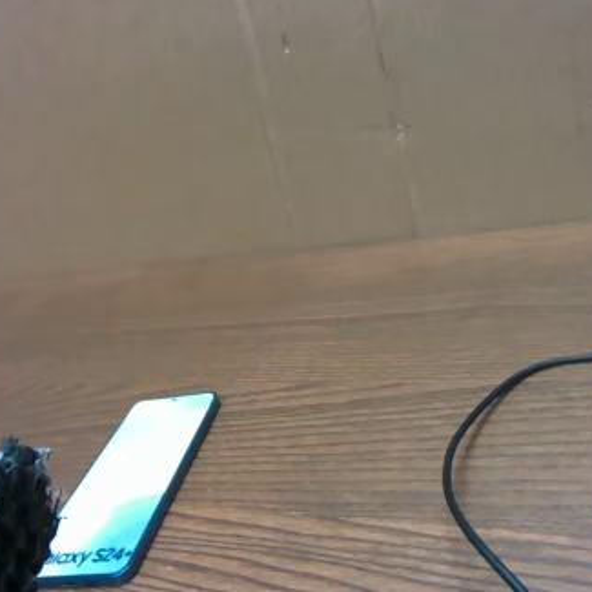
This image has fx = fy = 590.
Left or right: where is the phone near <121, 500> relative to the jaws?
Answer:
left
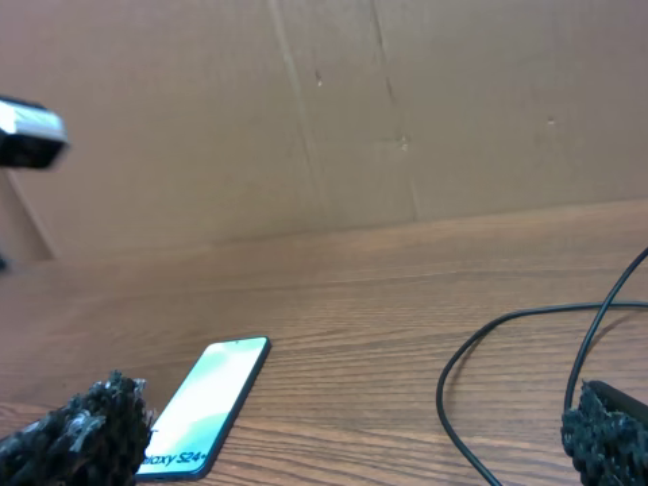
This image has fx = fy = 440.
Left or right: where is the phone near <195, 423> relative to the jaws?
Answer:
left
